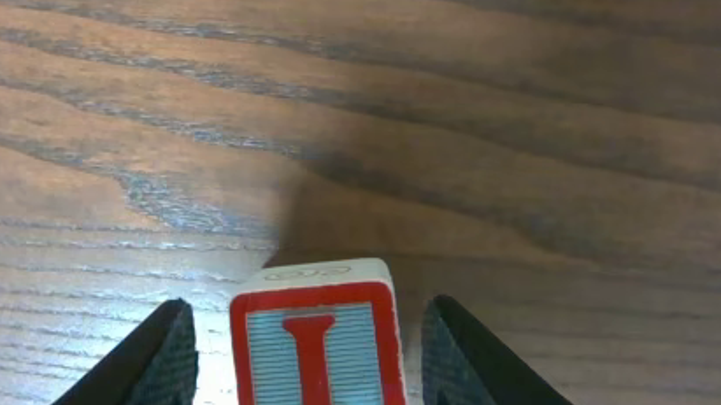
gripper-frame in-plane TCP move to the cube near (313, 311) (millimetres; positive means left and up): [-2, 3]
